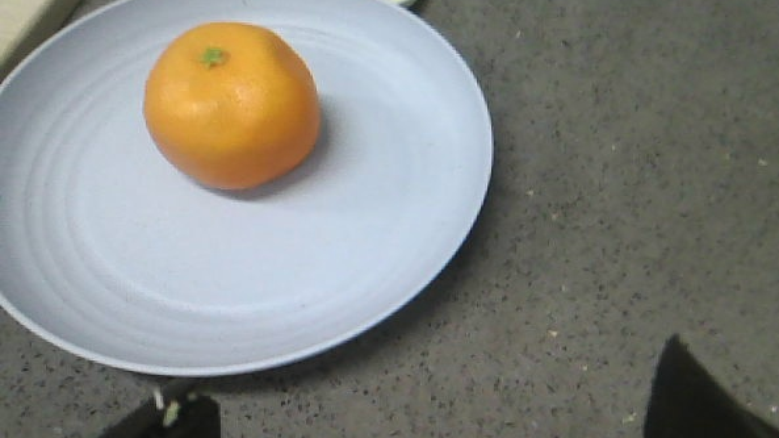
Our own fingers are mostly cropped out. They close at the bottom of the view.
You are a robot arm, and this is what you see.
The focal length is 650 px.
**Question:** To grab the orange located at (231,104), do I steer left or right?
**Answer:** left

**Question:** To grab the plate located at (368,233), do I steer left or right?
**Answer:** left

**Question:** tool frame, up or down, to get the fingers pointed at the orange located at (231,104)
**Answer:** up

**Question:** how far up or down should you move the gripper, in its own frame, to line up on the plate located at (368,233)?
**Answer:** 2.6 cm down

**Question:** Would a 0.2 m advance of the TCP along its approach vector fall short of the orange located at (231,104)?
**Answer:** no

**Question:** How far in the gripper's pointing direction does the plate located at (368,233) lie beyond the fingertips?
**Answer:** roughly 17.5 cm

